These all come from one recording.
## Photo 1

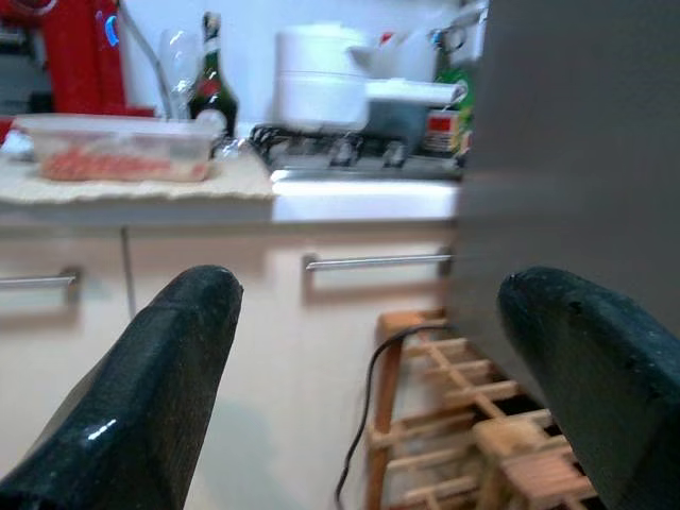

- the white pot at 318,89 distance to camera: 77.3 cm
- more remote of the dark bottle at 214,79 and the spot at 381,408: the dark bottle at 214,79
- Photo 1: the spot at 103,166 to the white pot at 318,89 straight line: 44.8 cm
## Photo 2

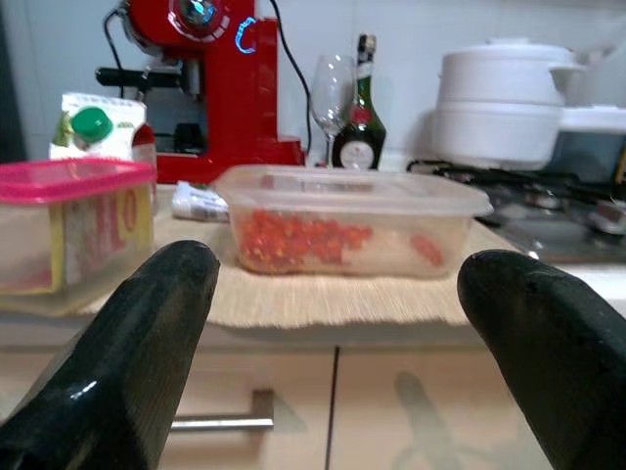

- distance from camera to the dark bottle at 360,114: 67.3 cm
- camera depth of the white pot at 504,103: 56.9 cm
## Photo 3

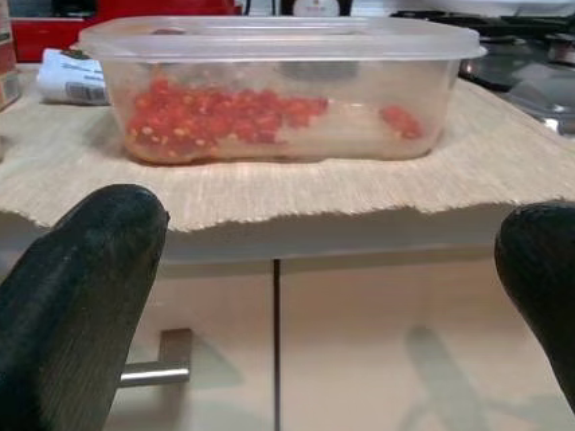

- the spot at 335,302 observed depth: 28.4 cm
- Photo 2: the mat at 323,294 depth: 24.6 cm
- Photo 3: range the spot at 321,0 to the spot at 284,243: 48.0 cm
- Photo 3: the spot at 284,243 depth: 24.2 cm
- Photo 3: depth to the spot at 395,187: 23.2 cm
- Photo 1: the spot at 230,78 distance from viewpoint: 93.4 cm
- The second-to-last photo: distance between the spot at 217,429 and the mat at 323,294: 11.5 cm
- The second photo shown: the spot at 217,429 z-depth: 25.9 cm
